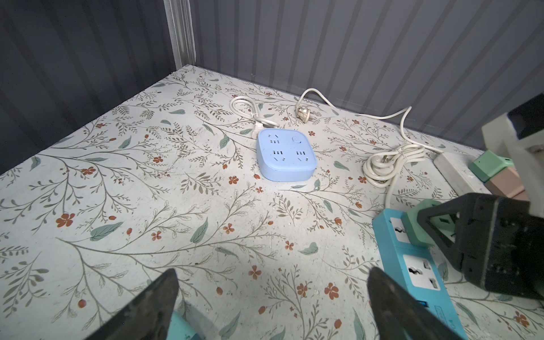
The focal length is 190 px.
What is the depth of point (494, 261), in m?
0.140
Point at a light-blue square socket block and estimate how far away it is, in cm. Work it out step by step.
Position in the image: (286, 156)
Opposite edges: (257, 155), (314, 155)
Apparent span = 314 − 257 = 57 px
Real span ≈ 10.1 cm
Distance = focal length × real span ÷ apparent span = 190 × 10.1 ÷ 57 = 33.7 cm
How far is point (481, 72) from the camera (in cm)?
43.1
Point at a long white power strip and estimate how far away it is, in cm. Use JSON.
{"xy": [452, 163], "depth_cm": 38.5}
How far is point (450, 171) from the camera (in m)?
0.385
